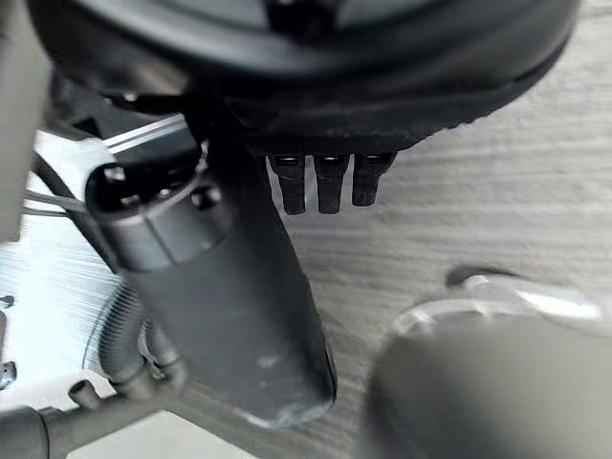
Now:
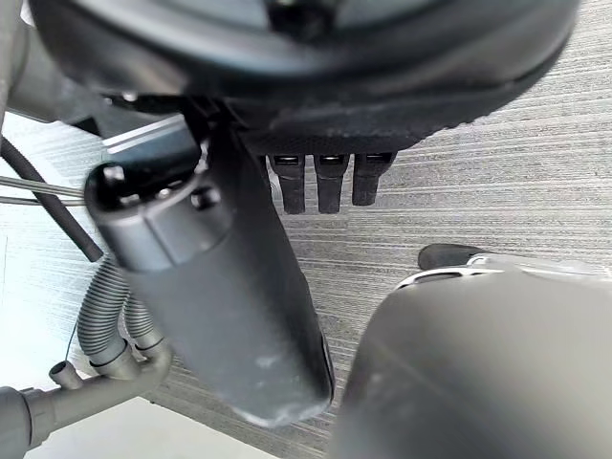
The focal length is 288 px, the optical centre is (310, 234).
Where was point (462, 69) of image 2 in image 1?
on the gripper
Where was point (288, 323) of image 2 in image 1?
on the gripper
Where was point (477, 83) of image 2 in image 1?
on the gripper
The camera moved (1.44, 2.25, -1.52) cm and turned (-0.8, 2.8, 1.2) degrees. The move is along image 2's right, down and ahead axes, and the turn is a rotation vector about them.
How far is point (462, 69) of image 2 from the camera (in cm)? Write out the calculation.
In image 1: it moves with the camera, so can't triangulate
Depth ≈ 5.0 cm
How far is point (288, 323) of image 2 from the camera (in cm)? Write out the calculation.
In image 1: it moves with the camera, so can't triangulate
Depth ≈ 7.9 cm
